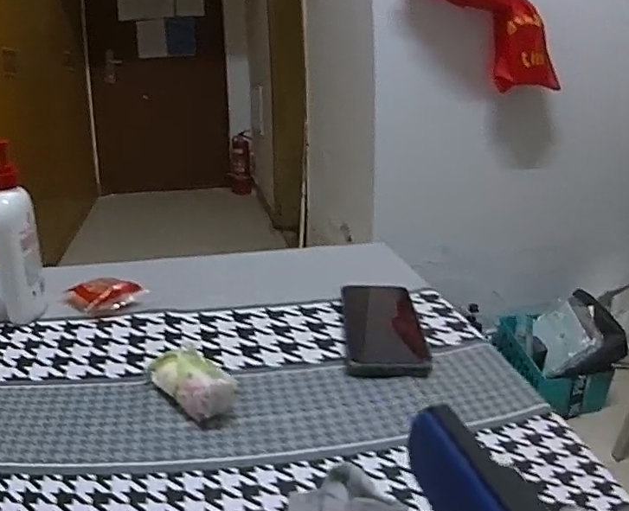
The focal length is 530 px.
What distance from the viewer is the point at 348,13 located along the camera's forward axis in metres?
1.554

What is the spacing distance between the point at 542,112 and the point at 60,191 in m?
2.457

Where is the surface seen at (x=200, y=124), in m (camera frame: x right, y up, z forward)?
(-0.848, 1.008, 3.900)

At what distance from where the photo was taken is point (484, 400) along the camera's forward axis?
1.390 feet

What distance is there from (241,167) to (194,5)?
1289mm

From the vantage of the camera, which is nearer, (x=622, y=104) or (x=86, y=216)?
(x=622, y=104)

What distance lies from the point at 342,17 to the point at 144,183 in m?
2.739

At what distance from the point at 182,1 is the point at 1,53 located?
83.07 inches

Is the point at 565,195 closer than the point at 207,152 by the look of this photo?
Yes

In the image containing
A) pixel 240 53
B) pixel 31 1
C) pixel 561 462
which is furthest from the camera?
pixel 240 53

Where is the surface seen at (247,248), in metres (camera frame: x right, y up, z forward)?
(-0.362, 0.037, 2.877)

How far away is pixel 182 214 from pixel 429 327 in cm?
307.3

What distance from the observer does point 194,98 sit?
3.822 metres

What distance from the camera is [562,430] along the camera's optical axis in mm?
381

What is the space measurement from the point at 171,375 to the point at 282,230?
275.2cm

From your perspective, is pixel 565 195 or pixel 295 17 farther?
pixel 295 17

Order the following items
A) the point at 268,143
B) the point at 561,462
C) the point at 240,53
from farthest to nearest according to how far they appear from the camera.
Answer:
the point at 240,53, the point at 268,143, the point at 561,462

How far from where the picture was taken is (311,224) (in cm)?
235.1

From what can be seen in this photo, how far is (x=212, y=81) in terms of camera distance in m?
3.812

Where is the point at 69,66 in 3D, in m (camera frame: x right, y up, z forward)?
(-1.533, 1.249, 3.011)

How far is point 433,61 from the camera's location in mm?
1442

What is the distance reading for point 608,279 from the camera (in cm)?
189.2

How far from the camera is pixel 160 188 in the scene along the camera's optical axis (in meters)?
4.000
